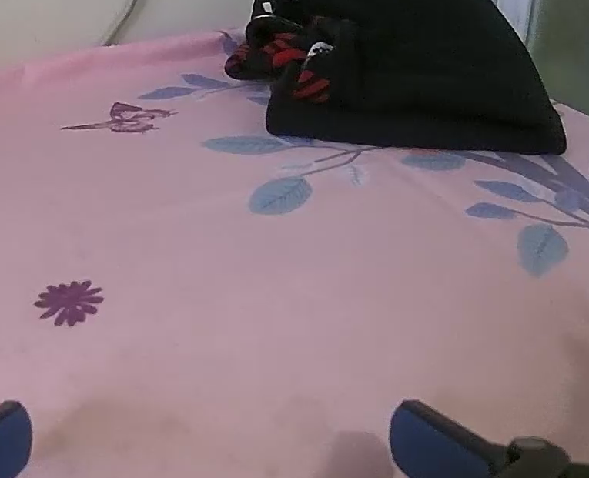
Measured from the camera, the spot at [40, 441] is 149 millimetres away.
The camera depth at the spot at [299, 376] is 180 millimetres.
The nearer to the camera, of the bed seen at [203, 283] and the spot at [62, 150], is the bed seen at [203, 283].
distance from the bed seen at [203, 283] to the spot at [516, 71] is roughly 258 millimetres
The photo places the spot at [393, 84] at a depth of 332 millimetres.
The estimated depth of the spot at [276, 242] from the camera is 245 millimetres.
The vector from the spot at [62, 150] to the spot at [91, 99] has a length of 95 millimetres.
